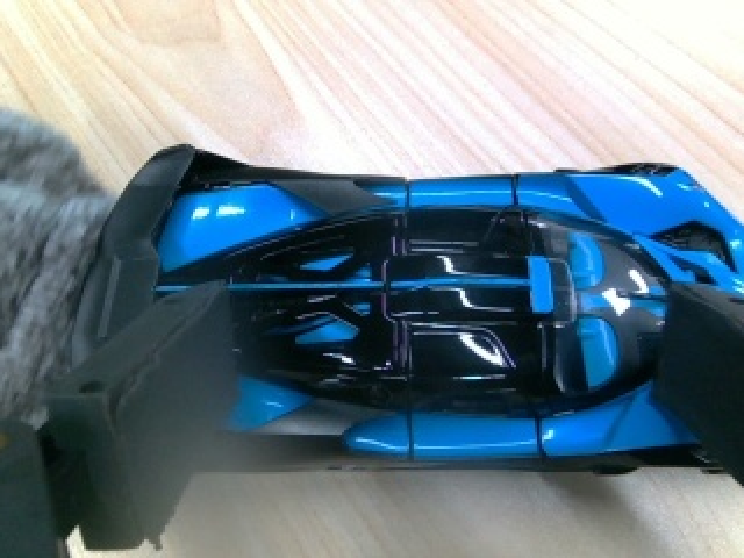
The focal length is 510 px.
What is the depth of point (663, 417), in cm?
9.5
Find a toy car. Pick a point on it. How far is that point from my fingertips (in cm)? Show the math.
Where the fingertips would meet: pixel (439, 307), depth ≈ 11.2 cm
Toy car: pixel (449, 305), depth ≈ 9.4 cm
Forward = object depth - fingertip depth = 9.4 - 11.2 = -1.8 cm
Right of the fingertips ≈ 0.1 cm
Down from the fingertips ≈ -0.1 cm
Distance = √(forward² + right² + down²) = √((-1.8)² + 0.1² + (-0.1)²) = 1.8 cm
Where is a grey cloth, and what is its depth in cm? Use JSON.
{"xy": [8, 203], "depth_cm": 9.8}
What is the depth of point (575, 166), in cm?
14.6
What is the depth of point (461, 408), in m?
0.095
